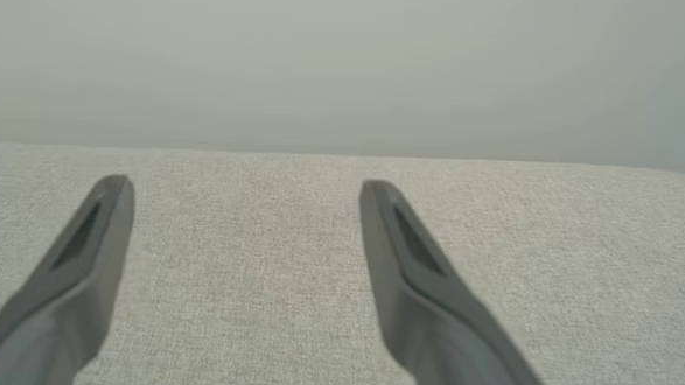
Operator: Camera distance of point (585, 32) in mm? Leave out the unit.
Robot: 623
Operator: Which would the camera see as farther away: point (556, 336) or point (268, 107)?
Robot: point (268, 107)
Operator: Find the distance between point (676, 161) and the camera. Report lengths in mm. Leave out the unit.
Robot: 714
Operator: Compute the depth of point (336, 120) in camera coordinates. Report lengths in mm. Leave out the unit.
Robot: 680
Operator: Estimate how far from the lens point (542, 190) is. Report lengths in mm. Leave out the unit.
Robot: 466
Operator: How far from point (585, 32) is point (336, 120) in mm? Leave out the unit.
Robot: 267
